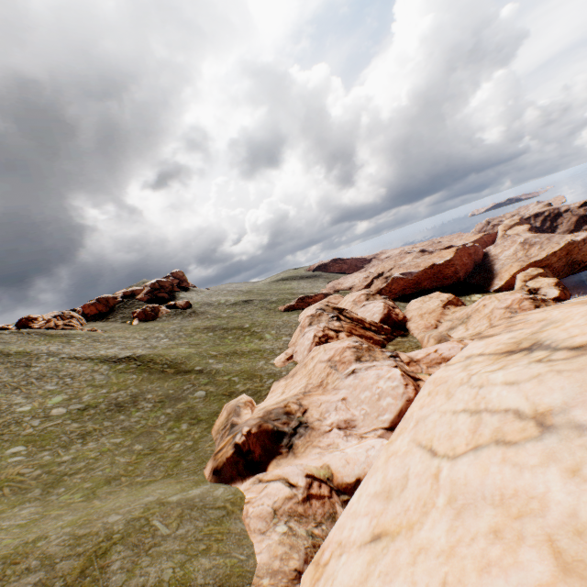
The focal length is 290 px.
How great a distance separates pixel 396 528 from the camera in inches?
128

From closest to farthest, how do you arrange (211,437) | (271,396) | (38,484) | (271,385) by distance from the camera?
(38,484) → (211,437) → (271,396) → (271,385)

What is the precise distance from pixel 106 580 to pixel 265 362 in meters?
30.1

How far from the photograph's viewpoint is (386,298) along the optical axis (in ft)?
186

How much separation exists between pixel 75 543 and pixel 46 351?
3940 cm

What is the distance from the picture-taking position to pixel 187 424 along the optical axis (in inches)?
1087

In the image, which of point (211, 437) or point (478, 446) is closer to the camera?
point (478, 446)

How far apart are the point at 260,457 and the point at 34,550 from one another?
473 inches

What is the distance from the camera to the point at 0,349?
1638 inches

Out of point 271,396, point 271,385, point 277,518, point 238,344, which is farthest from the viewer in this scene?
point 238,344

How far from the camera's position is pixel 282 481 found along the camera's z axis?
16844 millimetres

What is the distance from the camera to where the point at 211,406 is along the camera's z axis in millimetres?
30406

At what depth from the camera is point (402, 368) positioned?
2617cm

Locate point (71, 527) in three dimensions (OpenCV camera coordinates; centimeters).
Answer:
(-1016, 1075, 1347)

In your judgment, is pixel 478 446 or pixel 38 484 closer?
pixel 478 446

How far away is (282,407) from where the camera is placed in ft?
80.2

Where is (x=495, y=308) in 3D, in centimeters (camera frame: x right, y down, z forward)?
(2853, 214, 4141)

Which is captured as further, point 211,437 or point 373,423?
point 211,437

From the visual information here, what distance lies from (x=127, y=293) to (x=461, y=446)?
8557cm

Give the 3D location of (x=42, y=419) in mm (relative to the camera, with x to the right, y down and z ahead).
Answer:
(-23170, 11649, 27109)

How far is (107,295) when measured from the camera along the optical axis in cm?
7375

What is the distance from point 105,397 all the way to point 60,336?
2639 centimetres

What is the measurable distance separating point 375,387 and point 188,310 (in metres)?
57.7
